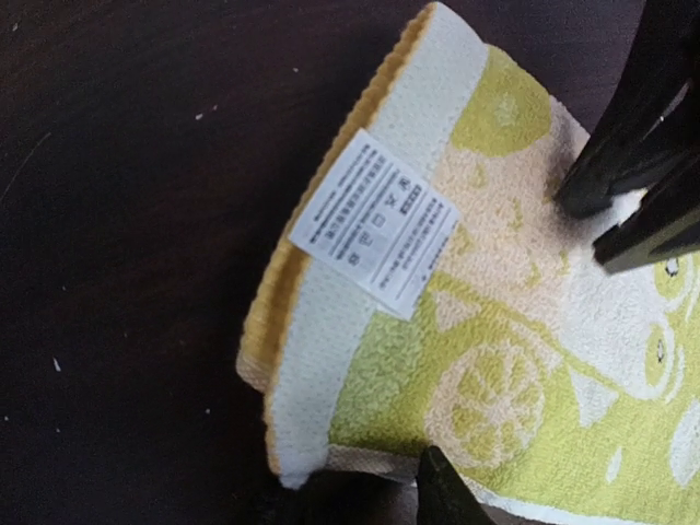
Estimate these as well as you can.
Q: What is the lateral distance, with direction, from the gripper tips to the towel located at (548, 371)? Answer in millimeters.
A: 57 millimeters to the right.
